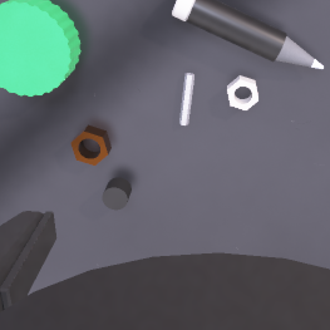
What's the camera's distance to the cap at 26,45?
Roughly 283 millimeters.
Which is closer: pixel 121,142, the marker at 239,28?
The marker at 239,28.
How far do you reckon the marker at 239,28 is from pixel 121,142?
Roughly 100 millimeters.
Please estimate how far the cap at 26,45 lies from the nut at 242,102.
Roughly 117 millimeters.
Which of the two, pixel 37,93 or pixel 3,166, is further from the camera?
Pixel 3,166.
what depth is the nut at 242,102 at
Roughly 296 millimeters.
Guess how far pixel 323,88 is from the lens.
Roughly 292 millimeters.
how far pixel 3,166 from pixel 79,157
Roughly 53 millimeters.
